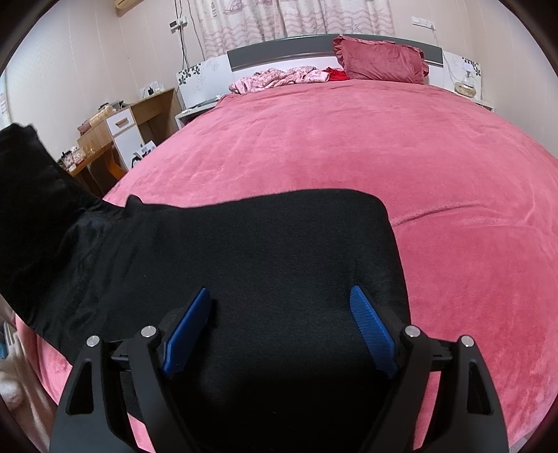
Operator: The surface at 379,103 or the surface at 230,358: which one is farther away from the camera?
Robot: the surface at 379,103
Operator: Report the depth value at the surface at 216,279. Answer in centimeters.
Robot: 12.9 centimeters
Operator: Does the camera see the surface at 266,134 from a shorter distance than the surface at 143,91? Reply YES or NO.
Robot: YES
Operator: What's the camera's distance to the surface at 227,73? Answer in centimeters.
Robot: 138.9 centimeters
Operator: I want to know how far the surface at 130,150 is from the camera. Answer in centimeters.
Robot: 123.2 centimeters
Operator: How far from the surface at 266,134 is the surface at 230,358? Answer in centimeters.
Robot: 37.9 centimeters
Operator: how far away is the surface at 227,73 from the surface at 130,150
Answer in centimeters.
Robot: 100.5 centimeters
